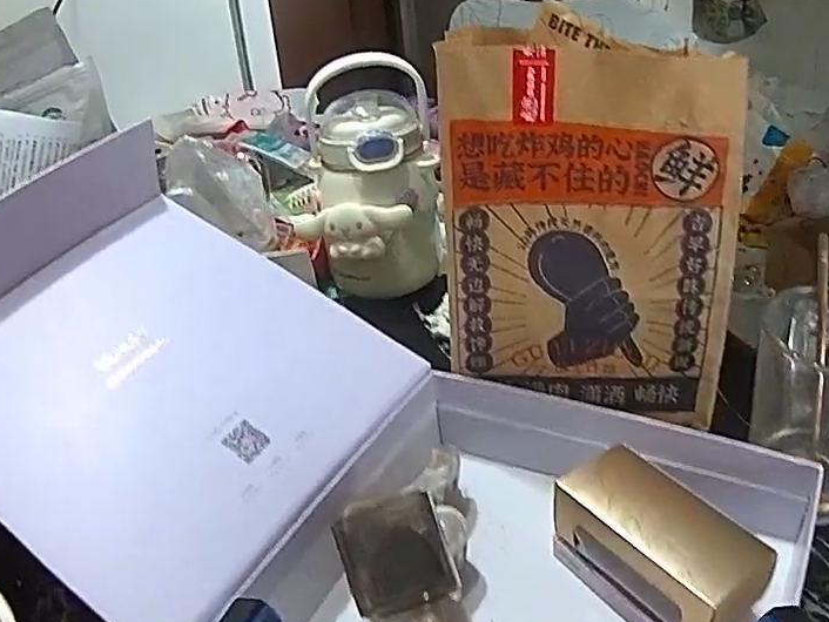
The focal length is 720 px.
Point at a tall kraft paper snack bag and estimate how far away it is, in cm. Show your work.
Location: (587, 160)
Opposite edges: (446, 199), (735, 223)
Apparent size = √((735 - 446)² + (223 - 199)²) = 290 px
Real size ≈ 14.7 cm
Distance from the camera = focal length × real size / apparent size = 720 × 14.7 / 290 = 36.5 cm
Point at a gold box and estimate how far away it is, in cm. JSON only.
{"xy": [686, 567], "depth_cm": 29.2}
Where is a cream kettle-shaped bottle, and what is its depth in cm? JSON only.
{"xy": [372, 160], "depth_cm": 50.0}
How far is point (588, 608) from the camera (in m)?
0.341
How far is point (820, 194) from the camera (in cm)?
180.6
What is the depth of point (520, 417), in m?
0.399
